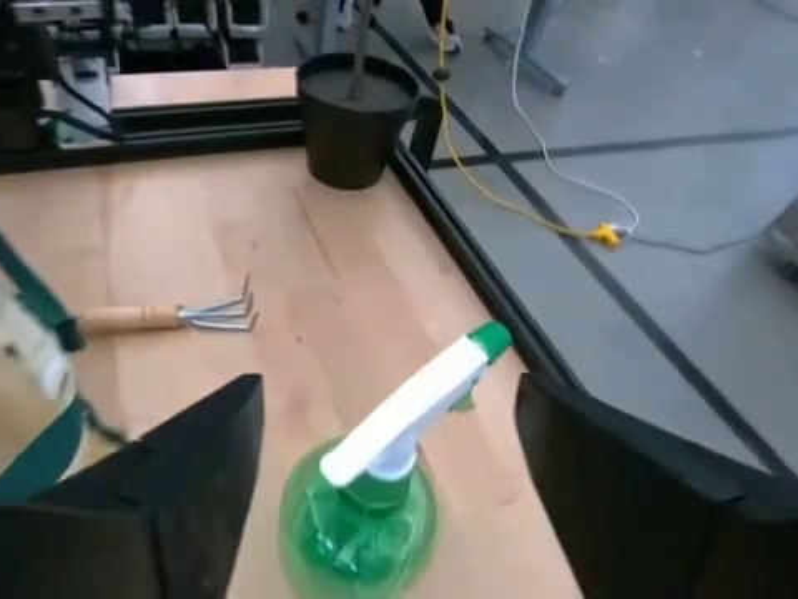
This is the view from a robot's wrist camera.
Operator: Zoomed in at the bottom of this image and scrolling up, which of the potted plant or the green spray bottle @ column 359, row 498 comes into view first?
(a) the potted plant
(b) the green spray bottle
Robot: b
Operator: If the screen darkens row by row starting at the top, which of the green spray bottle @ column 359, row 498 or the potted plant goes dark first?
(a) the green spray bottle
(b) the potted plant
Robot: b
